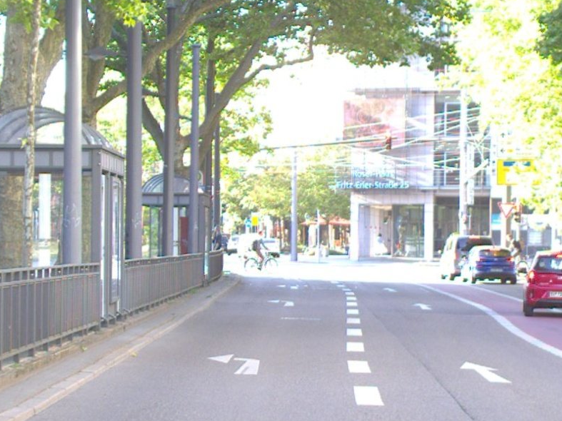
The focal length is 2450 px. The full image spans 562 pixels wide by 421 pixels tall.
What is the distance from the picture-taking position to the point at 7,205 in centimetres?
4050

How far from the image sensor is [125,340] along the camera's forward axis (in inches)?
1326

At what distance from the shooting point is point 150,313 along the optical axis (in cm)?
4053

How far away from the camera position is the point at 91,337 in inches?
1212

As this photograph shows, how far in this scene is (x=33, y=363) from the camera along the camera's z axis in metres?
25.1
